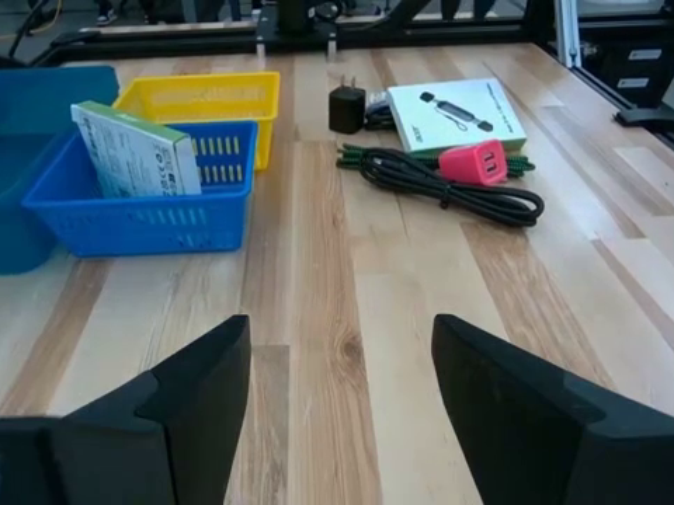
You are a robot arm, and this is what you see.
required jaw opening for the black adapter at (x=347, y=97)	36 mm
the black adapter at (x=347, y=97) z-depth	461 mm
